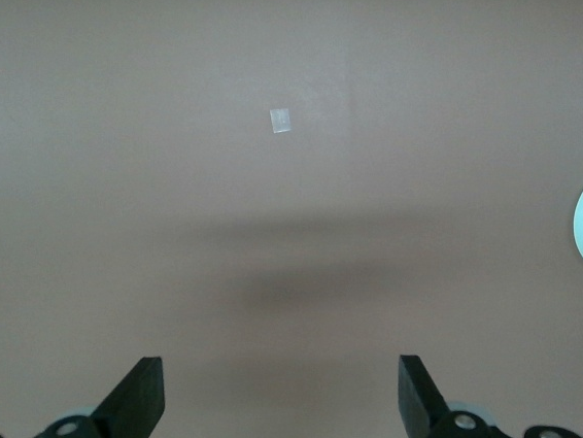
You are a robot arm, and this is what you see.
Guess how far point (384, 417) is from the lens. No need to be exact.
24 inches
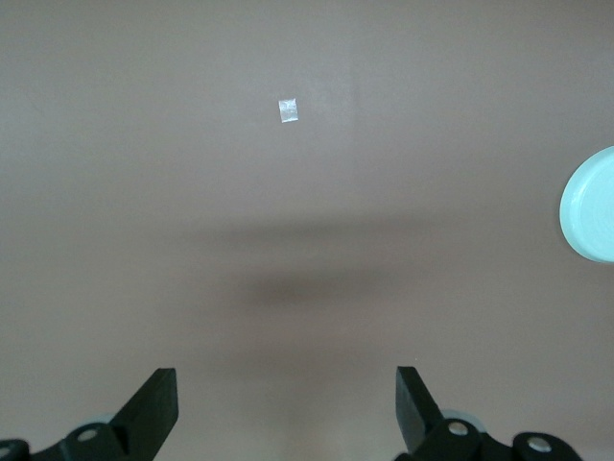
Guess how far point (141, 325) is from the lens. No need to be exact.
24 inches
